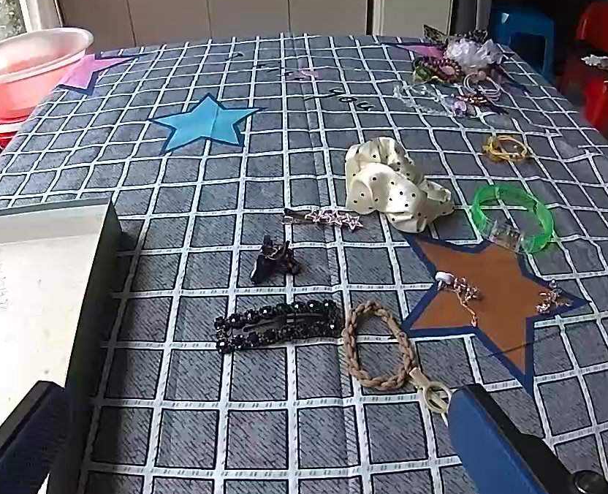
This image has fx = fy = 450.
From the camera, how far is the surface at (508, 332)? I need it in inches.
I'd estimate 11.4in.
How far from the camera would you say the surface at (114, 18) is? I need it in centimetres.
It's about 141.0cm away.
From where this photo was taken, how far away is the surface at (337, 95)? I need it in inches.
The camera is 21.1in from the surface at (337, 95).
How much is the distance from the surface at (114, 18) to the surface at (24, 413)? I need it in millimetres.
approx 1719mm
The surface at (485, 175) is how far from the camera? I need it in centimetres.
Approximately 42.1cm.
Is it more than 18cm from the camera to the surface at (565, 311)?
yes
